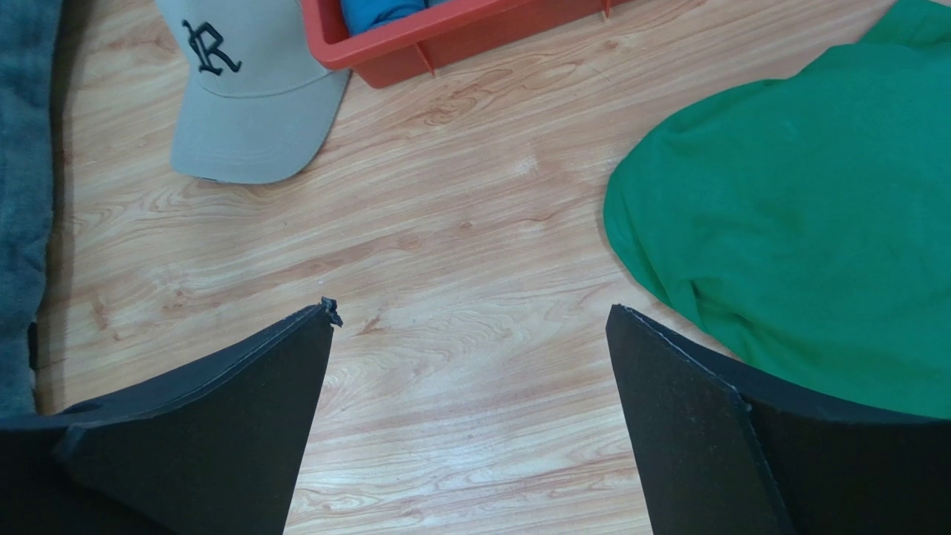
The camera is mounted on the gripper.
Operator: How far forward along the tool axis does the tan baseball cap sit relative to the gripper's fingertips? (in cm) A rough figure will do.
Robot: ~29 cm.
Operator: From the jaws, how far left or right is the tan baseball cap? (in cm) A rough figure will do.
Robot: 19 cm left.
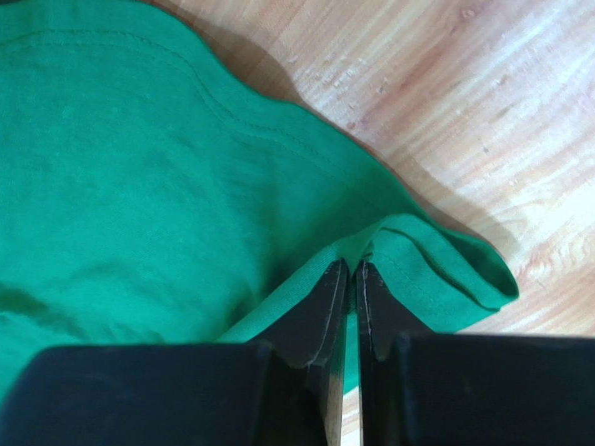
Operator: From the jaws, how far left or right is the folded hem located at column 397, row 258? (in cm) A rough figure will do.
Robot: 2 cm right.
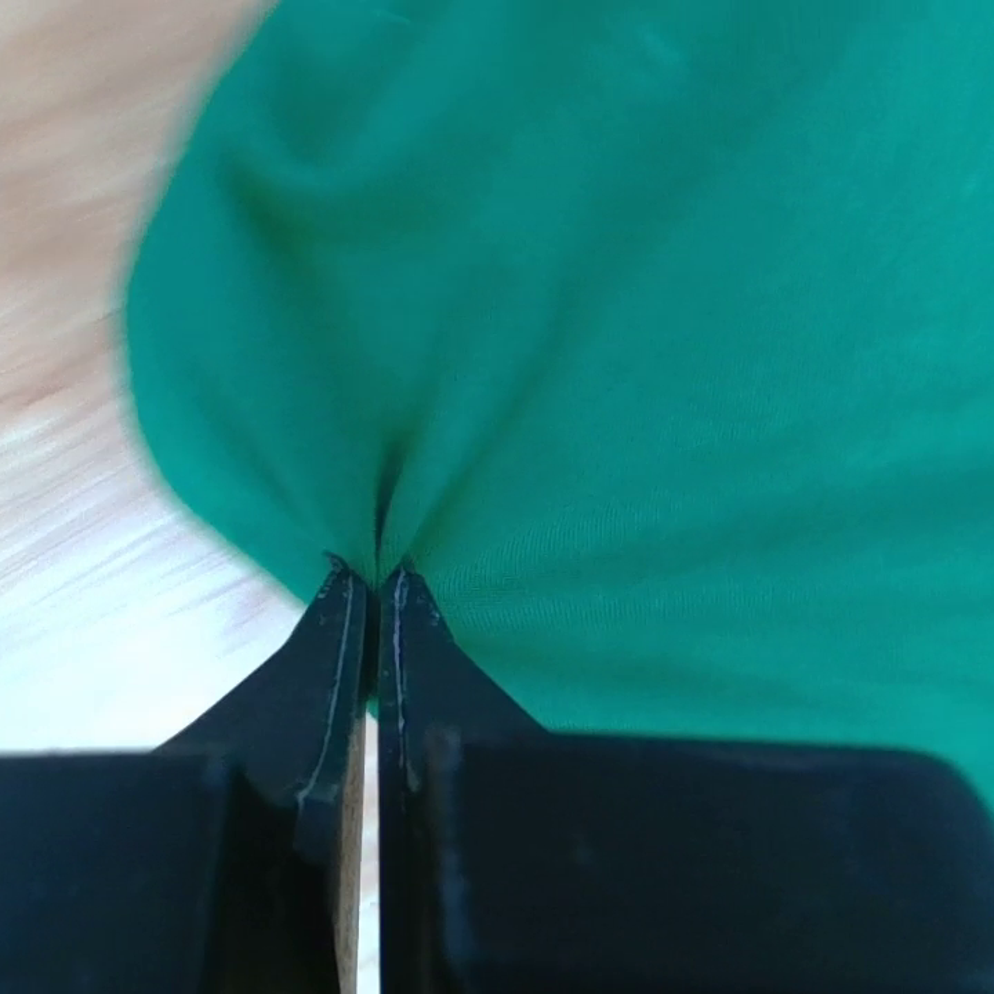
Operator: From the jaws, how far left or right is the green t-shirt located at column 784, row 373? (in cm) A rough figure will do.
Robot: 10 cm right.
